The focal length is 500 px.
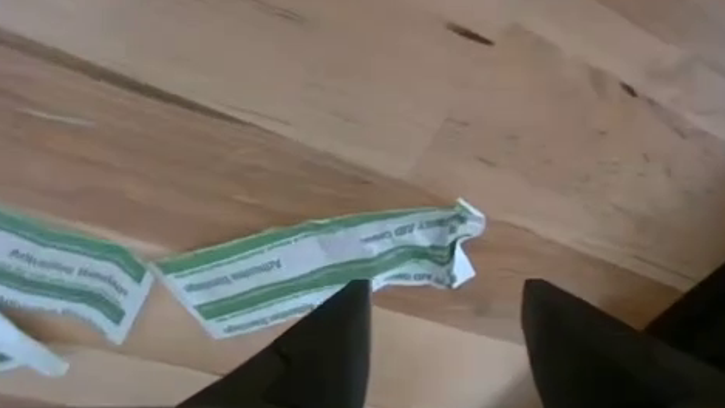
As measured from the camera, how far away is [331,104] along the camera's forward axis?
0.111 meters

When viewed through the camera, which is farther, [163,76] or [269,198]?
[269,198]

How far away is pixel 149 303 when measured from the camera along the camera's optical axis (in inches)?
5.93

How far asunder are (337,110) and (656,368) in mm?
79

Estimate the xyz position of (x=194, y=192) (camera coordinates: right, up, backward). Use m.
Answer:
(-0.041, 0.003, -0.126)

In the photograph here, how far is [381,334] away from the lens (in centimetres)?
16.2

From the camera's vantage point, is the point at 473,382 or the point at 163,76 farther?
the point at 473,382

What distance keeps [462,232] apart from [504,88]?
4.2 cm

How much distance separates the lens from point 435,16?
0.325ft

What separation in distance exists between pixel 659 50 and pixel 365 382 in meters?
0.094

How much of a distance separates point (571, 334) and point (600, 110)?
0.060 metres

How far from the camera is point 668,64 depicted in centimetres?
10.6

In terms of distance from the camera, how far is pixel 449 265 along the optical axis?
14.2 cm

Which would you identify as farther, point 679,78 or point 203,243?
point 203,243

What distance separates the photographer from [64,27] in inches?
3.97

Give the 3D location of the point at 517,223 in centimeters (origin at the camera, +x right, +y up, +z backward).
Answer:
(4.2, -0.5, -13.4)

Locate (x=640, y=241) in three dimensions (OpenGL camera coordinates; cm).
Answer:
(8.2, -1.1, -13.9)

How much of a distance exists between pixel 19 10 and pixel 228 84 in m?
0.038

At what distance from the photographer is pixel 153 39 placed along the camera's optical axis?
102mm

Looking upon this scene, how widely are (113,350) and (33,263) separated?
0.040 metres

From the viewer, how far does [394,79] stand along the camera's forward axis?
10.8 centimetres

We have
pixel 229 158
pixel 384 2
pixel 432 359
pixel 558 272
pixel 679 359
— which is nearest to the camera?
pixel 679 359

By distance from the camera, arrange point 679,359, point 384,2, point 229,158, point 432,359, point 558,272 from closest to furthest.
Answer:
point 679,359 → point 384,2 → point 229,158 → point 558,272 → point 432,359
